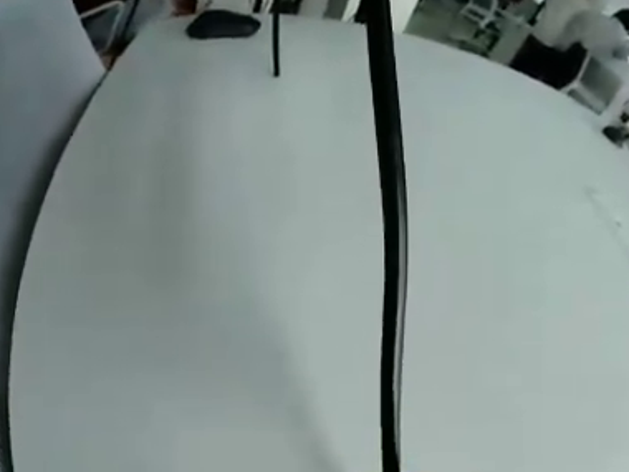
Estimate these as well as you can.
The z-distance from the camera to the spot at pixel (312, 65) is 0.384 metres.
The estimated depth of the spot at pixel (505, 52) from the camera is 3.225 metres.
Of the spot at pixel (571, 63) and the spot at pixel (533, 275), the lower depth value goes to the spot at pixel (533, 275).
